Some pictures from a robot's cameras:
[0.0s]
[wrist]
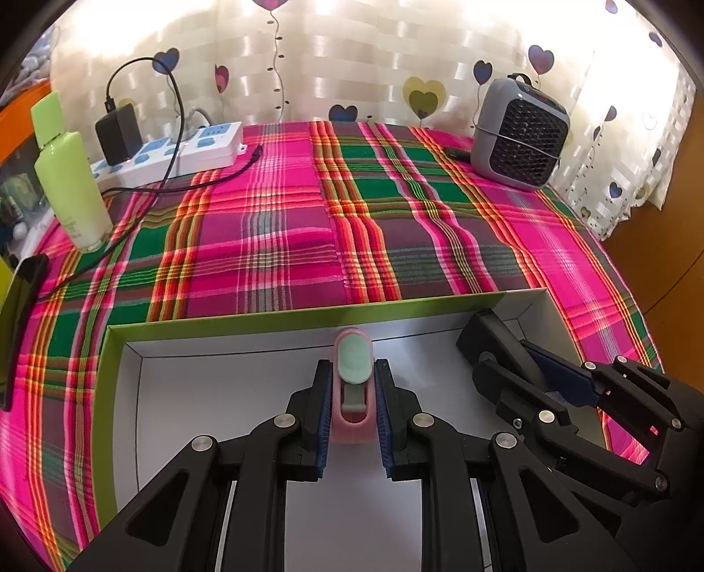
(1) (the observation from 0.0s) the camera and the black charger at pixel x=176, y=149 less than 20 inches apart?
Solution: yes
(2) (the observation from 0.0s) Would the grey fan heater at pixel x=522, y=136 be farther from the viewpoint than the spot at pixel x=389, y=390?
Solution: yes
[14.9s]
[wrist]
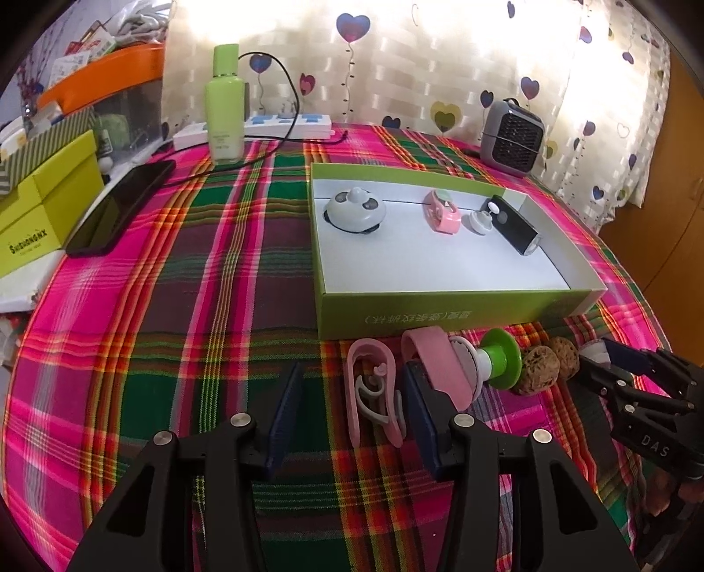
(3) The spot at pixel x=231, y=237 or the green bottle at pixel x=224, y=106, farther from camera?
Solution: the green bottle at pixel x=224, y=106
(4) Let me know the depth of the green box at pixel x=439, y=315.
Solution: 5.3 inches
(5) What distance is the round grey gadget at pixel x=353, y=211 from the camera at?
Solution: 7.6 inches
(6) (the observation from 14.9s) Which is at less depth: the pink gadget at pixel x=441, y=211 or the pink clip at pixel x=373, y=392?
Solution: the pink clip
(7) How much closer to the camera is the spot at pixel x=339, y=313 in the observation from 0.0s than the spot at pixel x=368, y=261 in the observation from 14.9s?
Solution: 2.7 inches
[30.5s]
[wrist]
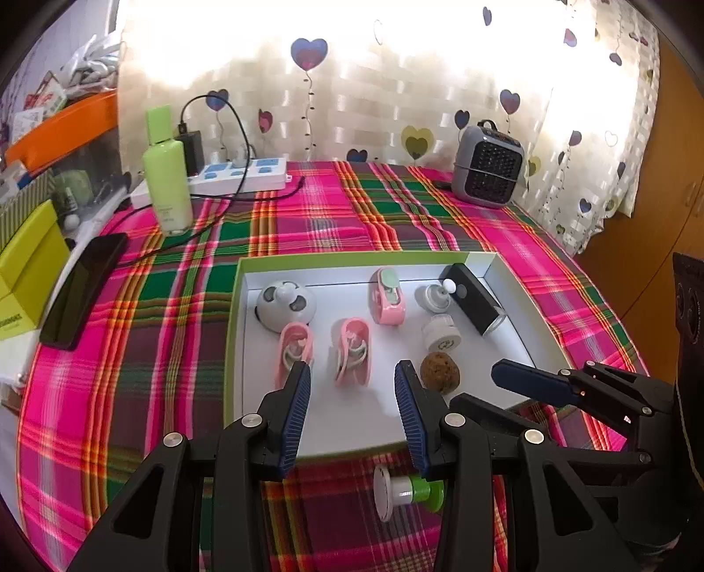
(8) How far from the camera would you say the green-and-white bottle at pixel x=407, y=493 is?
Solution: 4.3 inches
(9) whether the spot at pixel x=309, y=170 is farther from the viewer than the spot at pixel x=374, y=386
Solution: yes
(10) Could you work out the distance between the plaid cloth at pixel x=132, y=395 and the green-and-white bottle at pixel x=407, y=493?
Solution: 7.5 inches
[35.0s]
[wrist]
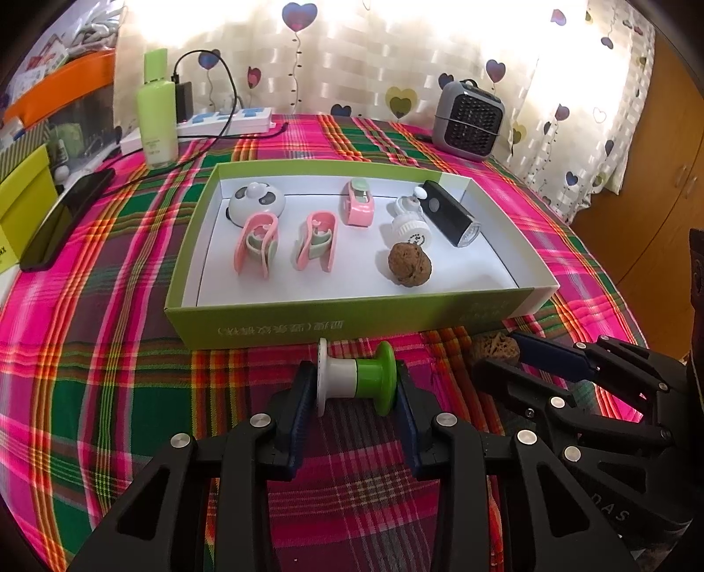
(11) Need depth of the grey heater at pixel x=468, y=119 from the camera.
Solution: 13.1 inches
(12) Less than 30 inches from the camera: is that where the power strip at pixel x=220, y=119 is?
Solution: yes
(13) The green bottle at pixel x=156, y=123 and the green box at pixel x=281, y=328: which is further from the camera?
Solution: the green bottle
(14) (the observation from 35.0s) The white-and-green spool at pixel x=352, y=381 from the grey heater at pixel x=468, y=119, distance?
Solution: 17.1 inches
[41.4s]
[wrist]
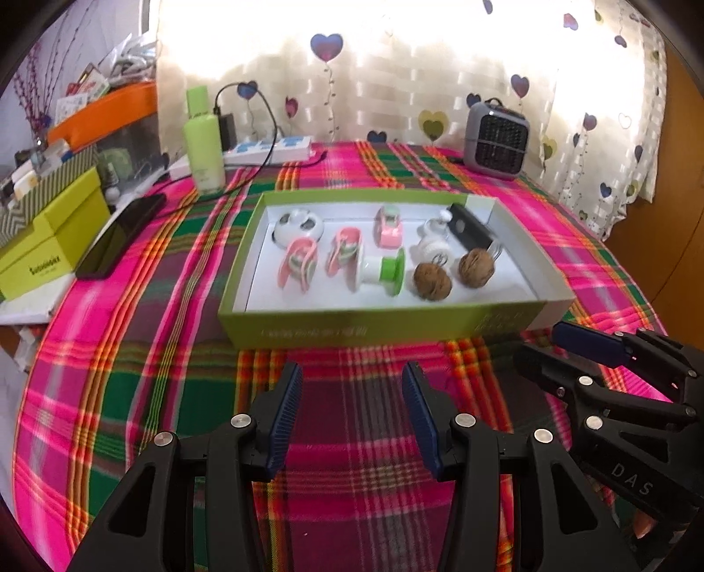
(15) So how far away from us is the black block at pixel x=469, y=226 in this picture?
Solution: 8.8 inches
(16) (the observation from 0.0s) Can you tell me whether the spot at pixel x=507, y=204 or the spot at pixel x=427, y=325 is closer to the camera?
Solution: the spot at pixel x=427, y=325
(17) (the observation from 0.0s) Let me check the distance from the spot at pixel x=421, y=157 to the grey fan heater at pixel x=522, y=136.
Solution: 4.8 inches
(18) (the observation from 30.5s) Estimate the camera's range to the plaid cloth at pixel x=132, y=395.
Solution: 5.5 inches
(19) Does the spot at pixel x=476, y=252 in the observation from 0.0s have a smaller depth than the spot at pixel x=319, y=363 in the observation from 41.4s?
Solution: no
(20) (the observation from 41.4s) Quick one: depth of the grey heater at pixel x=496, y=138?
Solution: 13.4 inches
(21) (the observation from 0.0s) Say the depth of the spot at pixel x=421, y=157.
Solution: 10.9 inches
